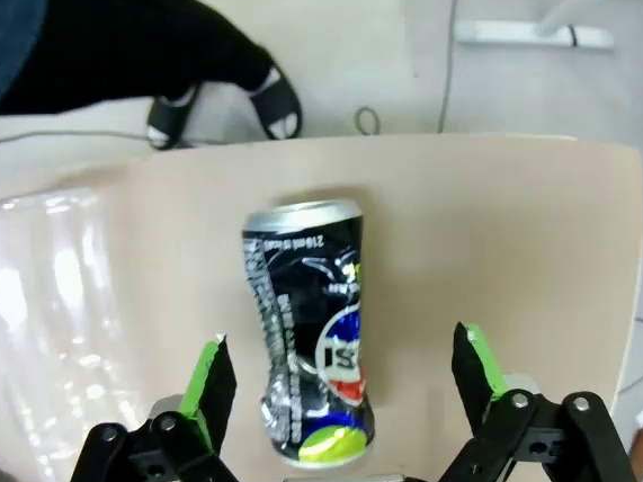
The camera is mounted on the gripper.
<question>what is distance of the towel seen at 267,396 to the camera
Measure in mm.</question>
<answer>No towel in view, so I can't say.</answer>
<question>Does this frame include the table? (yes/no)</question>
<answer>yes</answer>
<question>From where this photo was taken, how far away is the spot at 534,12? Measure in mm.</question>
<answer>801 mm</answer>
